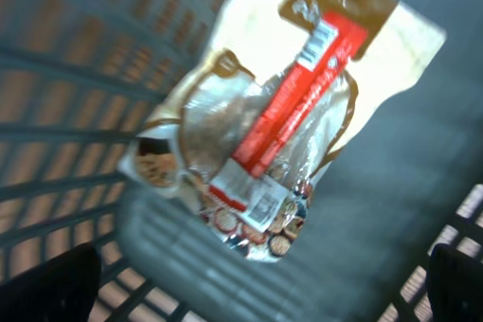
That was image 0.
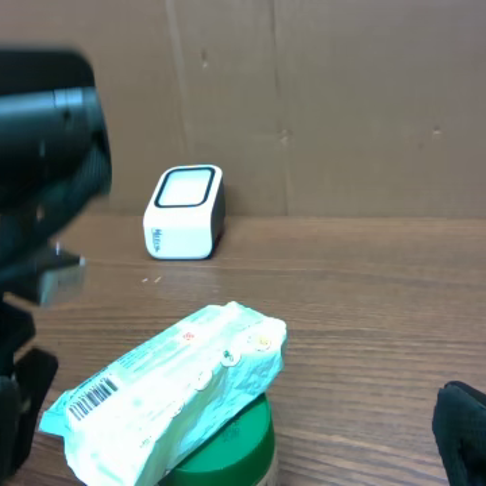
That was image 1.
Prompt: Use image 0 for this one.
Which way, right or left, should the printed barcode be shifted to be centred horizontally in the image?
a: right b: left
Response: b

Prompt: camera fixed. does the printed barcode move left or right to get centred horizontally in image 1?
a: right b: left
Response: a

